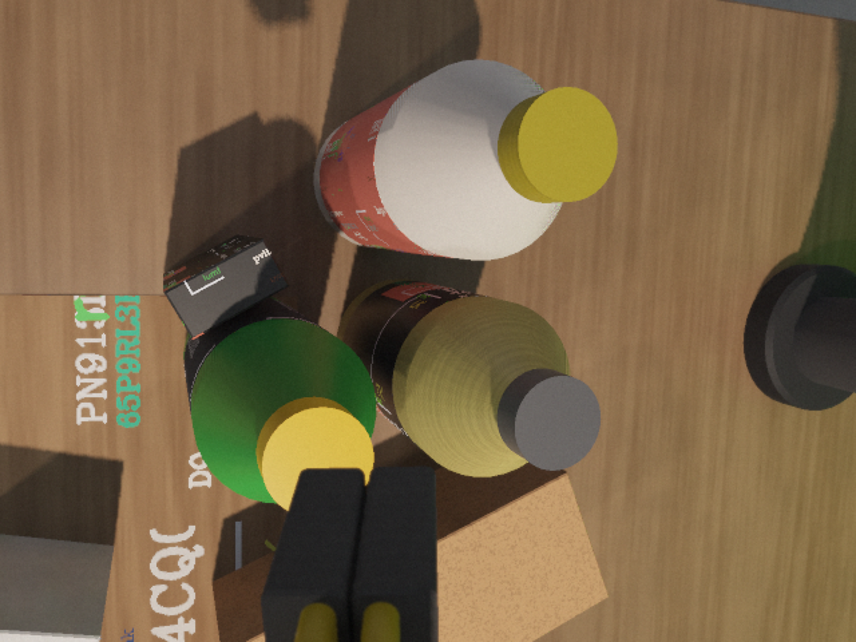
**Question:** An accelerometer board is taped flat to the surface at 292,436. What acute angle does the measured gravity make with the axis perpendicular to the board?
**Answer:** Approximately 0 deg

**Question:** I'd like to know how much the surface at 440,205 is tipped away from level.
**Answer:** Approximately 62 deg

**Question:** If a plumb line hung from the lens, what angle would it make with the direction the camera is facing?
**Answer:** Approximately 20 deg

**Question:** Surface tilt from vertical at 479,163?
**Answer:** Approximately 28 deg

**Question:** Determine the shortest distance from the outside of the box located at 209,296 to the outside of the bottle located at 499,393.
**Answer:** Approximately 1.9 in

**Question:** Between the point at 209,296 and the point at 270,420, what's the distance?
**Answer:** Approximately 2.8 in

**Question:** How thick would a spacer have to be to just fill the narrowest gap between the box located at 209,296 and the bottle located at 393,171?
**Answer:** Approximately 1.6 in

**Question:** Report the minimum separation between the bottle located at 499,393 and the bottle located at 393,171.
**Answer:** Approximately 0.6 in

